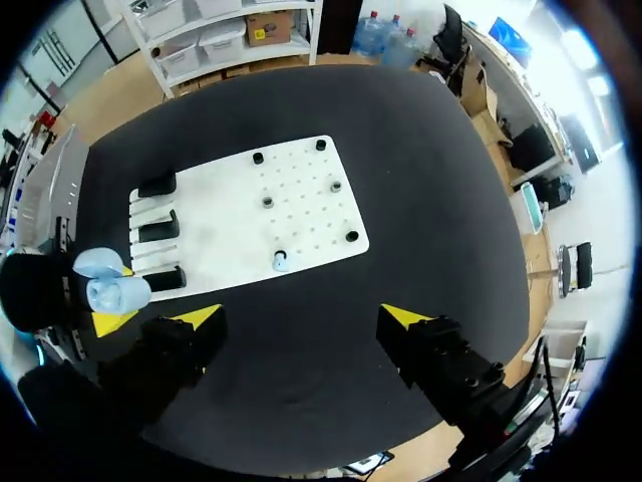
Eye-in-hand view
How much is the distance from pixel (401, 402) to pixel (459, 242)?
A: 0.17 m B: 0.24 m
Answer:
B
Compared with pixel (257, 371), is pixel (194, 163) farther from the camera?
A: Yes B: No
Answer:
A
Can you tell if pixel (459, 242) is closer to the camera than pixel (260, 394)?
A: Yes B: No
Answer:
B
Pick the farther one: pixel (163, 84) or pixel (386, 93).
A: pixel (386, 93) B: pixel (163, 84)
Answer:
B
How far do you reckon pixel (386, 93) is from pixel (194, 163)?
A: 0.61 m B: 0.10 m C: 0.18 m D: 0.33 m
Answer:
D
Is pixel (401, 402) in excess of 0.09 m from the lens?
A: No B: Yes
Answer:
B
